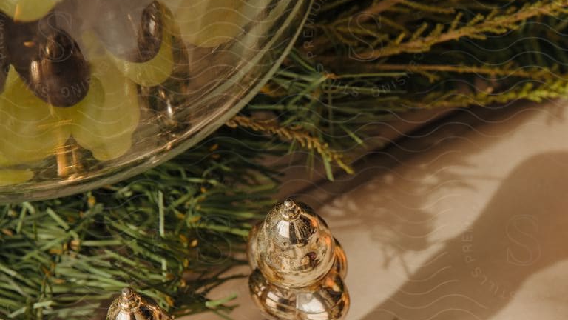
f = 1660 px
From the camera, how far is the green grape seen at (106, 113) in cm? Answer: 45.2 centimeters.
